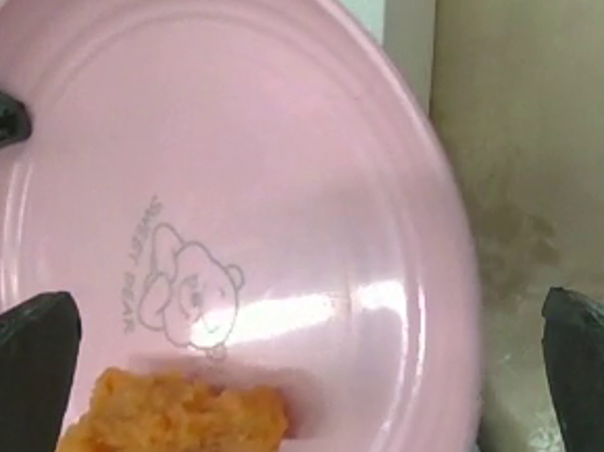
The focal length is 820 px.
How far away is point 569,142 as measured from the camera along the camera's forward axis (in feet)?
1.209

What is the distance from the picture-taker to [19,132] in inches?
10.39

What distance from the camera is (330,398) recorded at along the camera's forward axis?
210 millimetres

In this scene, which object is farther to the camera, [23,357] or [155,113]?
[155,113]

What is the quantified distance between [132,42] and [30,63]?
3.9 cm

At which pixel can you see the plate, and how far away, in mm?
(234, 178), 224 mm

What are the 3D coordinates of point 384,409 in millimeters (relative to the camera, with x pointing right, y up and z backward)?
(20, -44, -199)

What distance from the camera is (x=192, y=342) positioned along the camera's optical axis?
23.9 cm

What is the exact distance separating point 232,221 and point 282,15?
5.8 cm

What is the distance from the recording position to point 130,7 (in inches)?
9.15

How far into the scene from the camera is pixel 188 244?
0.778 ft

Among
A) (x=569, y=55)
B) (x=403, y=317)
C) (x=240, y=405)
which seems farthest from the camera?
(x=569, y=55)

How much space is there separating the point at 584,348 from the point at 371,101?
8.2cm

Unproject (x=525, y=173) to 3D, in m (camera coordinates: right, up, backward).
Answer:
(0.105, 0.024, -0.381)

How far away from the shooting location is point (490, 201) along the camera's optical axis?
0.392 meters

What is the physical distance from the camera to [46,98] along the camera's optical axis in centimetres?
26.0

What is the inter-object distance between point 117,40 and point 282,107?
0.205ft

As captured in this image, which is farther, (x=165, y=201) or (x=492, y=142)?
(x=492, y=142)
